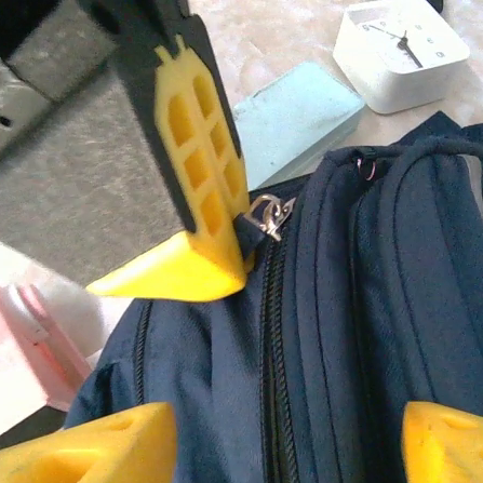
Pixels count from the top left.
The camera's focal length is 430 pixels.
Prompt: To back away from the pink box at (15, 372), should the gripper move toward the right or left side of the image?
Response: Right.

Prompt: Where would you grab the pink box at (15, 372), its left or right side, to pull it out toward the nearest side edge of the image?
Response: Left.

